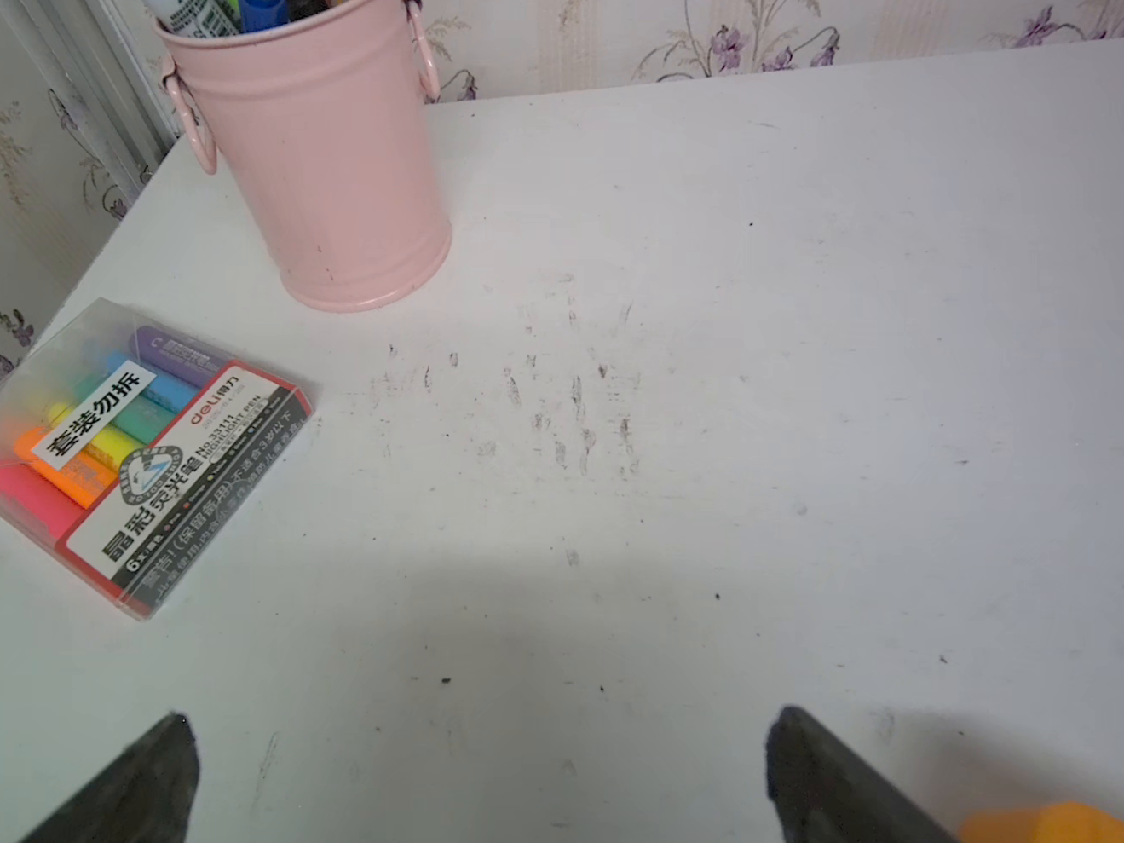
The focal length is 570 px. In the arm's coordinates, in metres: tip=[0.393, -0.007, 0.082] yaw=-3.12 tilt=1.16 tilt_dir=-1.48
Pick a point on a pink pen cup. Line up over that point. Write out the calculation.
Pink pen cup: at (323, 151)
Spot straight below the gripper: (537, 809)
Gap right in the picture ≈ -0.068 m
Gap up in the picture ≈ 0.207 m
Picture right, in the arm's axes = (cos(yaw), sin(yaw)) = (cos(-3.12), sin(-3.12)) = (-1.000, -0.022)
Picture up, in the arm's axes = (-sin(yaw), cos(yaw)) = (0.022, -1.000)
Move = gap right * picture right + gap up * picture up = -0.068 * (-1.000, -0.022) + 0.207 * (0.022, -1.000) = (0.073, -0.206) m
New position = tip + move = (0.393, -0.007) + (0.073, -0.206) = (0.466, -0.213) m
Distance to move = sqrt(0.073^2 + (-0.206)^2) = 0.219 m
Lined up before the move (within 0.02 m)? 0.219 >= 0.02, so no
